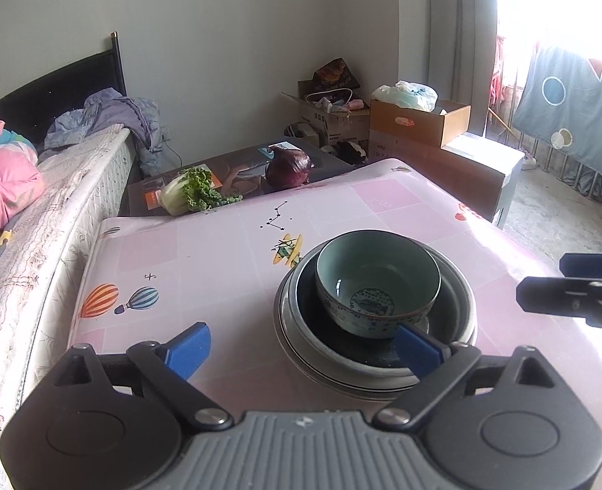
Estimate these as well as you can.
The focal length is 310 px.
farther from camera: the spot at (544,118) or the spot at (66,431)? -> spot at (544,118)
Depth reading at the spot at (358,456), in cm? Digits only. -> 4.7
What's the z-distance of the spot at (131,215) from the camera, in cm? Digits only. -> 62.9
How far from the spot at (131,215) is the spot at (188,312), in cm? Digits only. -> 41.8
